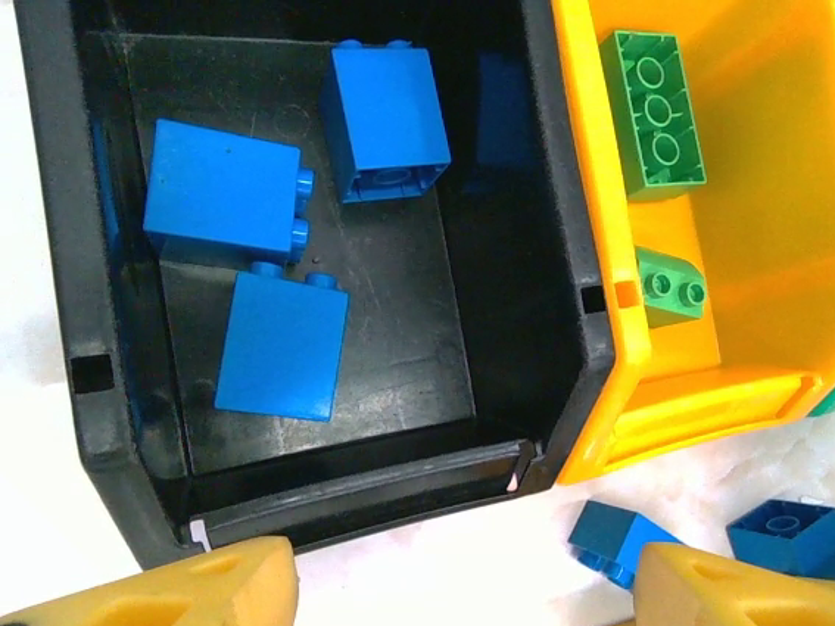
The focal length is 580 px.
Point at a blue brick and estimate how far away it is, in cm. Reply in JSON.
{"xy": [380, 111], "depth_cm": 17.9}
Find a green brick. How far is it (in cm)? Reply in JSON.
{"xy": [672, 283], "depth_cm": 21.2}
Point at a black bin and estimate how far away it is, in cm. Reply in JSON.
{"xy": [476, 367], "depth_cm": 21.1}
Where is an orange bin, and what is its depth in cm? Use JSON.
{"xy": [790, 236], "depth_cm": 22.1}
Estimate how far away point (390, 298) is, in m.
0.208
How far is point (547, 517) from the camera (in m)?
0.227
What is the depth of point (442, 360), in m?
0.214
